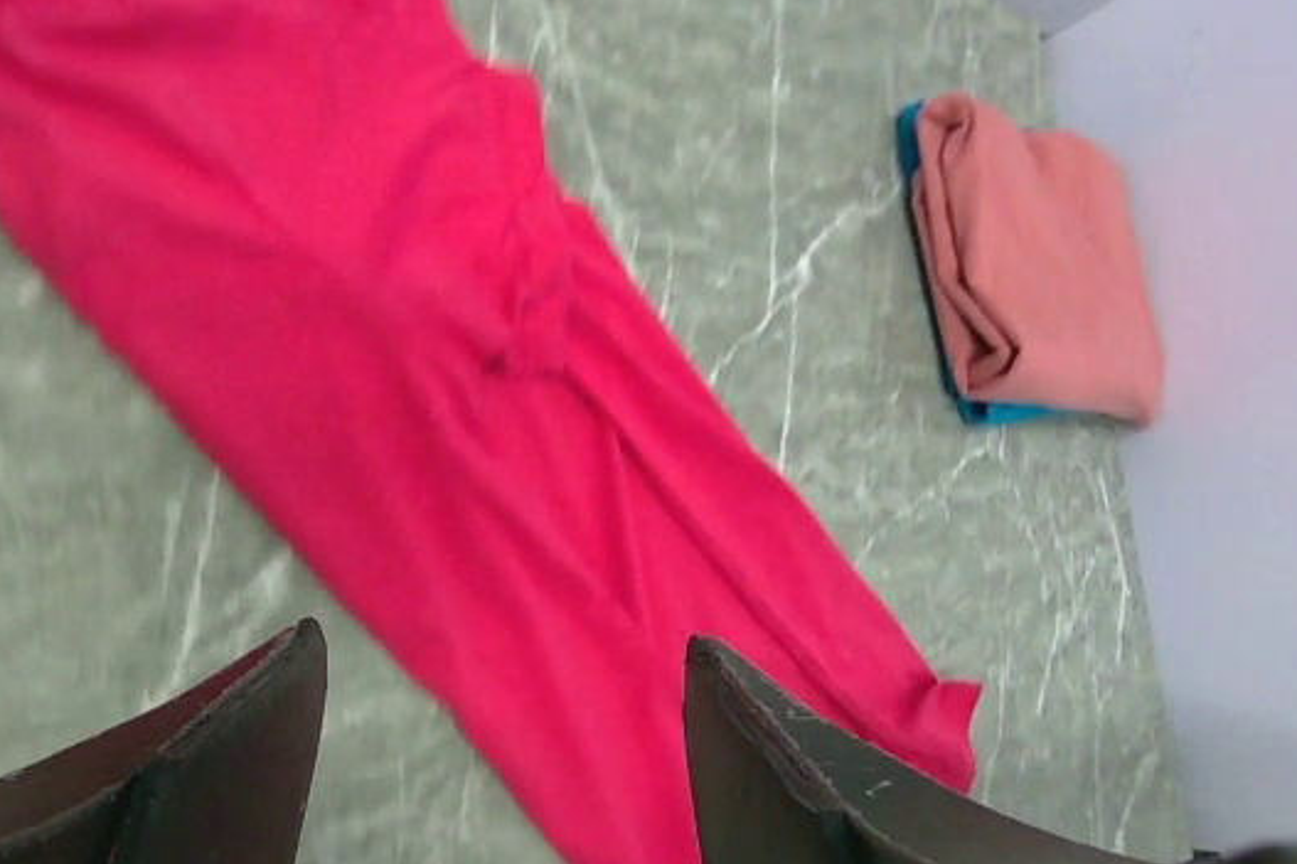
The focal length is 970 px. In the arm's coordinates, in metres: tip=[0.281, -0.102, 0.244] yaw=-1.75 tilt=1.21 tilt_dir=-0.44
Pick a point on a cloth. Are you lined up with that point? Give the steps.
Cloth: at (252, 148)
Where the gripper would land if it went straight down: (150, 719)
Gap right in the image ≈ 0.009 m
Gap up in the image ≈ 0.221 m
Image right, in the arm's axes = (cos(yaw), sin(yaw)) = (cos(-1.75), sin(-1.75)) = (-0.178, -0.984)
Image up, in the arm's axes = (-sin(yaw), cos(yaw)) = (0.984, -0.178)
Move = gap right × image right + gap up × image up = 0.009 × (-0.178, -0.984) + 0.221 × (0.984, -0.178) = (0.216, -0.048) m
Target = tip + move = (0.281, -0.102) + (0.216, -0.048) = (0.497, -0.150) m
Length of the move = √(0.216² + (-0.048)²) = 0.221 m
Lined up (within 0.02 m)? 0.221 ≥ 0.02, so no
